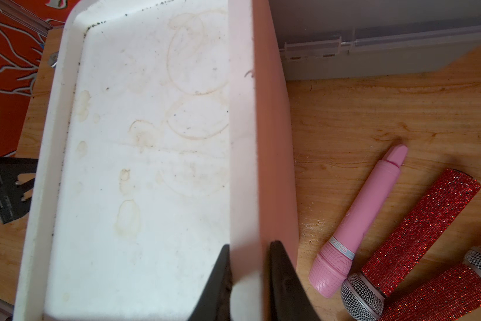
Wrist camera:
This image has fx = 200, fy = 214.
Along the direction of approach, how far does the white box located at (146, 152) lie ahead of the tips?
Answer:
5.8cm
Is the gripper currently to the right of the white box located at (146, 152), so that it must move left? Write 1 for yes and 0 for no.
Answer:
1
